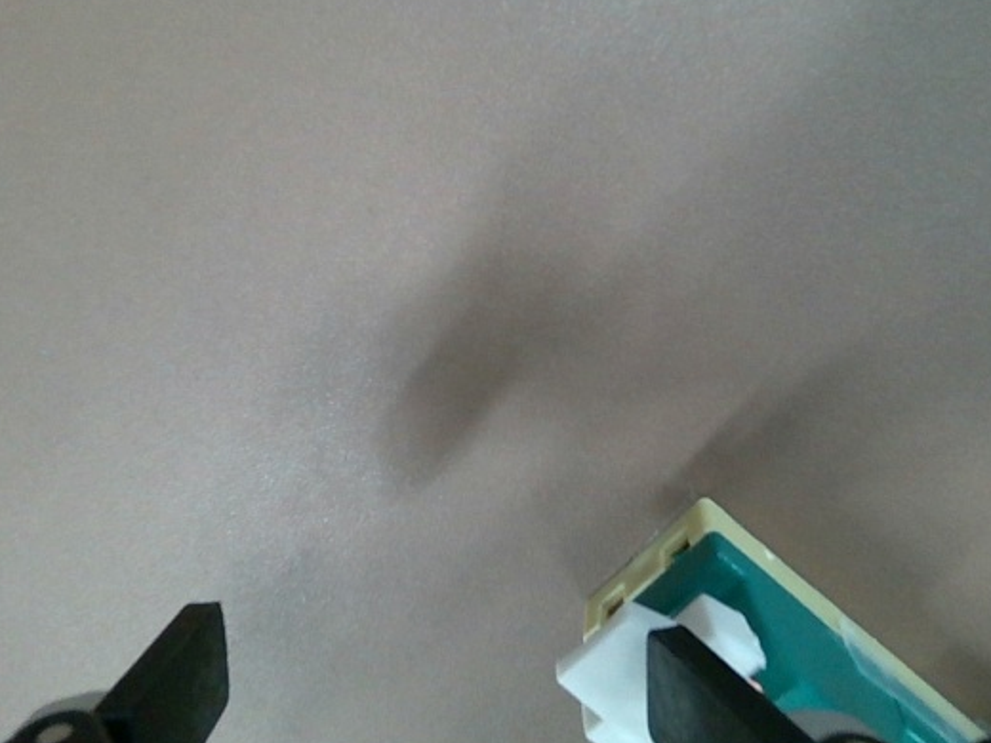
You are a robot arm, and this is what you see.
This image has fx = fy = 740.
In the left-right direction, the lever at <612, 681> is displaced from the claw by 35 millimetres right.
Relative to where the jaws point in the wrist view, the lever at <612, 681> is 7 millimetres down.
